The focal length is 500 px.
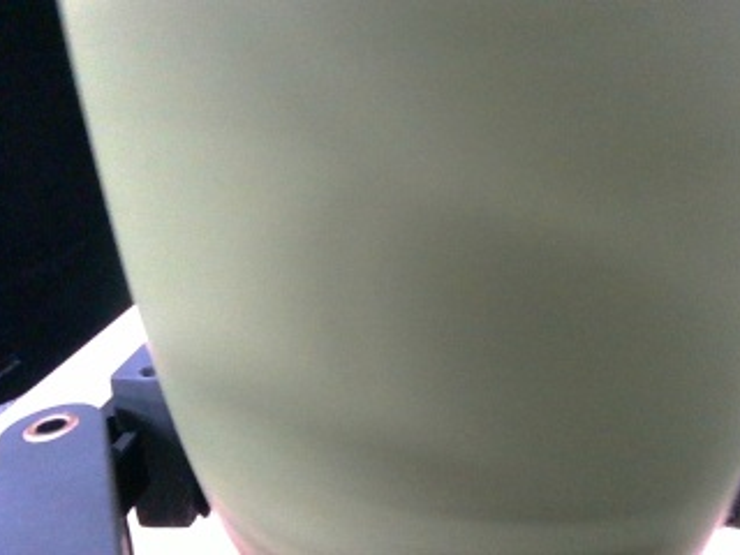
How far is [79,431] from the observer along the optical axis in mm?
69

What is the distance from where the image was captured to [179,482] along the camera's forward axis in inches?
3.11

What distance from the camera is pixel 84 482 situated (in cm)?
6.0

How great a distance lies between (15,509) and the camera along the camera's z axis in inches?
2.21

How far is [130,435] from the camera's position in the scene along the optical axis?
7.5 cm

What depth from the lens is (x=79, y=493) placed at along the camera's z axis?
0.06 meters

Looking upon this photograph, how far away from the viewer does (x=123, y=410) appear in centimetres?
7.6

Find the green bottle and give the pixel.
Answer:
[465, 264]

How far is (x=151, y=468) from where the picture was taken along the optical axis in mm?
78
